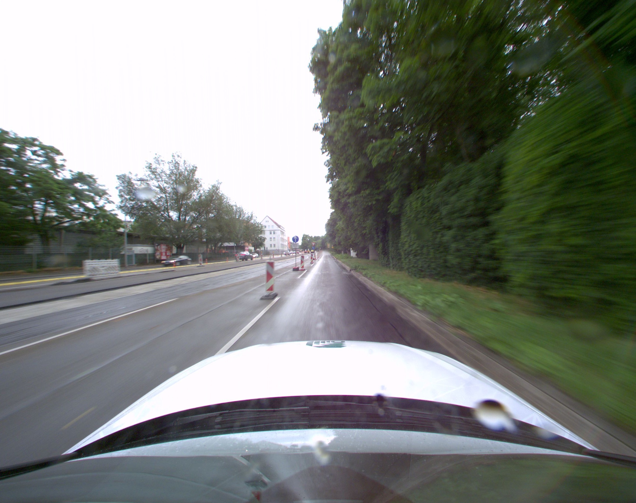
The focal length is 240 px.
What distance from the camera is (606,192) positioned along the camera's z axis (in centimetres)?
371

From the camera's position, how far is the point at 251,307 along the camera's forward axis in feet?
26.6

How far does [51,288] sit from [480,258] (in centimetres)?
1657

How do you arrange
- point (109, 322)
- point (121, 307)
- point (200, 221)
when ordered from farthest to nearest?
point (200, 221)
point (121, 307)
point (109, 322)

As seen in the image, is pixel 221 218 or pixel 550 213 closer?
pixel 550 213

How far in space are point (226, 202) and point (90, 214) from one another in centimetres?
2415

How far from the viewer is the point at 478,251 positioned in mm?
7837

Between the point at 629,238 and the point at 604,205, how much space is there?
60cm

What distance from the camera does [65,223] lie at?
78.4 ft

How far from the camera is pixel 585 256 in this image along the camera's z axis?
4003 millimetres

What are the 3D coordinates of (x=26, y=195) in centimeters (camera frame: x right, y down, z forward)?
(-2520, -454, 2023)

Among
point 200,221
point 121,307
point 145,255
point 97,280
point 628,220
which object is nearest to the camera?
point 628,220

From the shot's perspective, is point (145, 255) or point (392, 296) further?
point (145, 255)

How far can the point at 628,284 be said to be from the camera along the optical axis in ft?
11.8

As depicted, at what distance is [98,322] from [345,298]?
6.38 metres

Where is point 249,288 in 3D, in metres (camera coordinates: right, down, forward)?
(-3.15, 1.64, 10.29)

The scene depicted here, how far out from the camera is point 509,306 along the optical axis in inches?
223

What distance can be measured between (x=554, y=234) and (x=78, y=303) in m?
12.5

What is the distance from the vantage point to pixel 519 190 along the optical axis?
484 cm

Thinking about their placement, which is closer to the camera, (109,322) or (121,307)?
(109,322)

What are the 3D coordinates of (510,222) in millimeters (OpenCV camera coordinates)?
(3981, -577, 5053)

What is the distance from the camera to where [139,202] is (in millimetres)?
41938

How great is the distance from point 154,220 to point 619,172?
147 ft
